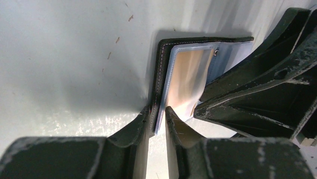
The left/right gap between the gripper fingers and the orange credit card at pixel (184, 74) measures 25 mm right.
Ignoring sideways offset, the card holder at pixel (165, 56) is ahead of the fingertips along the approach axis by 19 mm.
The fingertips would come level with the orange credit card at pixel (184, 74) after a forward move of 25 mm.
